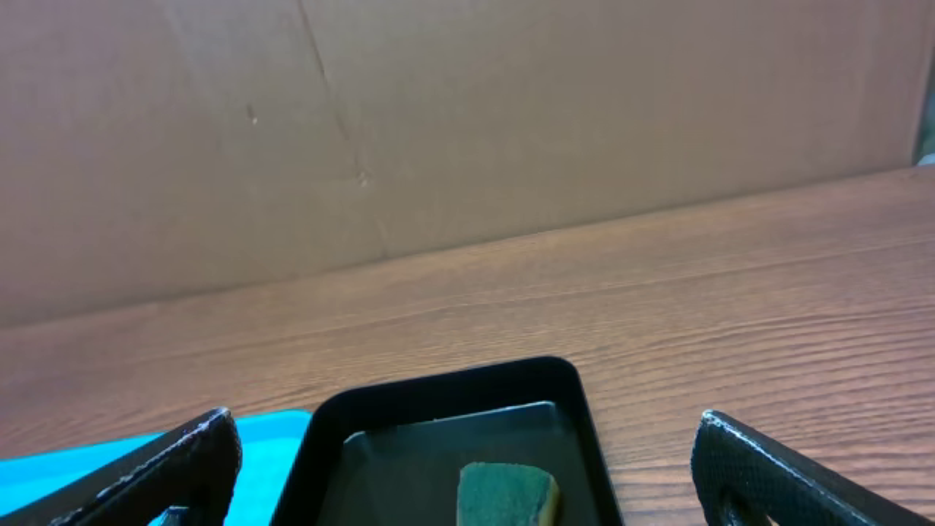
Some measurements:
[request] Could you work out how far sideways the hand must move to line up with the green-yellow sponge @ x=510, y=498 in cm? Digits only. Use signs: + is left.
[reply] -2.5
[request] In the wrist-mounted camera's picture, how far above or below the tool's aim does the green-yellow sponge @ x=510, y=498 appear in cm? Digits only. Positive means down.
[reply] 15.0
[request] Please find the distance between the glossy black tray @ x=440, y=402 and the gripper's fingertips. Use cm. Digits only.
[reply] 26.2
[request] Looking down the gripper's axis, how far ahead of the tips is the green-yellow sponge @ x=510, y=498 in cm? Digits only.
[reply] 10.6
